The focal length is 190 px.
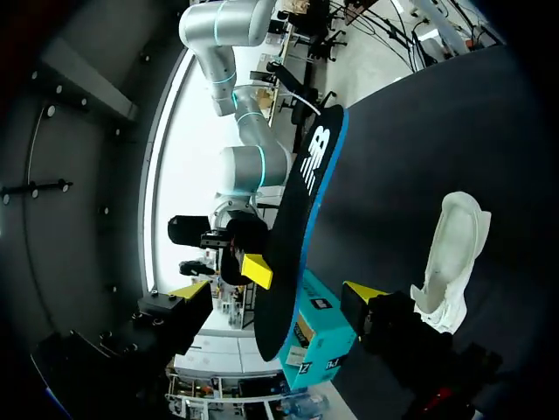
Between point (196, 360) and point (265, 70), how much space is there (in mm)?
5212

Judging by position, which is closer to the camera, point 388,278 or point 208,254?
point 388,278

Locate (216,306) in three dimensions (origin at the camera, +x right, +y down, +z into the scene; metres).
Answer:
(-1.254, 1.867, 3.274)

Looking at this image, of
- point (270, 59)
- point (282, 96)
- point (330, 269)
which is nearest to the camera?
point (330, 269)

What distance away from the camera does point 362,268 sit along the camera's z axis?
18.14 inches

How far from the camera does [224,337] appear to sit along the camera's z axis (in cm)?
272.0

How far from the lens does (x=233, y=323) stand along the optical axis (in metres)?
2.968

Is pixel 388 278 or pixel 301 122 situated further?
pixel 301 122

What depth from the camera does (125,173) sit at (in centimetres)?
224.6

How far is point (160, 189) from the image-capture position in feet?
9.228

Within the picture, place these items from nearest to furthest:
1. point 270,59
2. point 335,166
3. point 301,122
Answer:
point 335,166
point 301,122
point 270,59

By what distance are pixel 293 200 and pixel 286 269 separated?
5.8 cm

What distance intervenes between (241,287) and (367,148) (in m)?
2.965

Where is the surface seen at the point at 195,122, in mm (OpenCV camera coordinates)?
(-1475, -1633, 2764)

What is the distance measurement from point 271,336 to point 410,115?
51.9 centimetres

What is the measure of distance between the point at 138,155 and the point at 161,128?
58.5 cm

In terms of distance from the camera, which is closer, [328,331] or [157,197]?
[328,331]

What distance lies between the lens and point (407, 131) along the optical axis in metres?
0.335

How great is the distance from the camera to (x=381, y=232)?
415 millimetres

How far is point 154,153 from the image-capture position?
2343mm

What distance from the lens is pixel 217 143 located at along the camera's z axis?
9.559 feet

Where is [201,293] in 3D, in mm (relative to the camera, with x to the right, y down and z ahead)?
(-43, 45, 91)

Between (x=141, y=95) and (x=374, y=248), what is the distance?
3.786 meters
